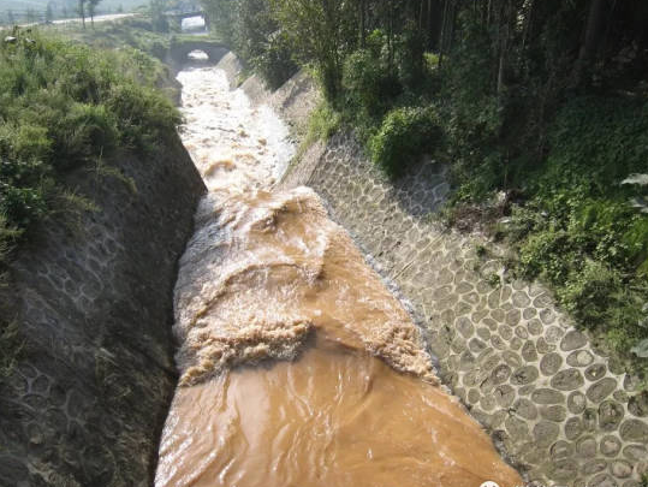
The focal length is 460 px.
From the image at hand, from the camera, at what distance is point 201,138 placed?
1910 centimetres

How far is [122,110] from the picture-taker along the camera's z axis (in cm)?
1099

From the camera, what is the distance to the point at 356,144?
12.9 meters

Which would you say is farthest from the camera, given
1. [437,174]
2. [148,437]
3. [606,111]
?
[437,174]

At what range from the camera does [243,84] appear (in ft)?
98.2

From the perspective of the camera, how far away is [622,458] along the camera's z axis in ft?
16.7

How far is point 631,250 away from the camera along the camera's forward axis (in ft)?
20.0

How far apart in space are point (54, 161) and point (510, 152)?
857 cm

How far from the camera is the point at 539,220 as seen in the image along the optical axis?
7375mm

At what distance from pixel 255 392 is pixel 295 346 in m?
1.00

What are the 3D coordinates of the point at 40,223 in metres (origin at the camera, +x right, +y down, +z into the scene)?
(-4.40, -0.32, 7.02)

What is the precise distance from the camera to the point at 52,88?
9.92m

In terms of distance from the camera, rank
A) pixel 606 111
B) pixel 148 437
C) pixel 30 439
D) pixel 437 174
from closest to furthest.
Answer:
pixel 30 439
pixel 148 437
pixel 606 111
pixel 437 174

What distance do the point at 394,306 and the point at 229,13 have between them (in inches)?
1582

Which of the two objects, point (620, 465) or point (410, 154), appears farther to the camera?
point (410, 154)

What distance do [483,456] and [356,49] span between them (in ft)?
41.4

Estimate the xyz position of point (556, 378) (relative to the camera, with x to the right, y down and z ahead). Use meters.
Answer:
(3.03, 1.76, 6.05)

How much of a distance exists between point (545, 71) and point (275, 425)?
8.65m

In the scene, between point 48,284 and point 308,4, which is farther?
point 308,4

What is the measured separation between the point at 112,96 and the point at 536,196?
9522 mm

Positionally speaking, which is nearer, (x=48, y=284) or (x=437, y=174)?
(x=48, y=284)

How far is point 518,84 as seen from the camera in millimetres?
9558

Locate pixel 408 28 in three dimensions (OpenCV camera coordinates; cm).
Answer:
(243, -621, 1324)
